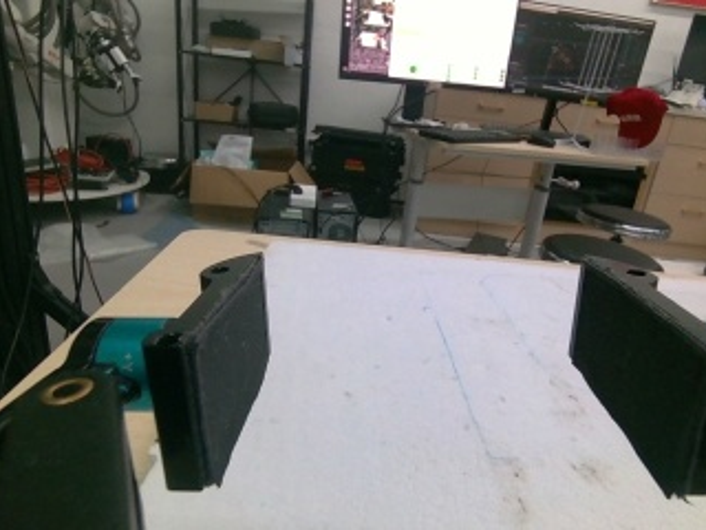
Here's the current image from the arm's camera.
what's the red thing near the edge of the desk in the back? a red cap
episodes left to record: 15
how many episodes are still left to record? there are 15 episodes left to record.
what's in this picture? a black robot gripper is open over a table with a stained white surface, in a cluttered lab with monitors, shelves and boxes behind it.
Tell me: the red cap at x=638, y=109 or pixel x=336, y=168, which is nearer the camera? The red cap at x=638, y=109.
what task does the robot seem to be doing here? no clear task, the gripper is open and empty
Estimate the distance between the camera and pixel x=36, y=71. Approximately 2.18 meters.
Using depth, how far is pixel x=336, y=168 from the red cap at x=638, y=109? Approximately 1.53 meters.
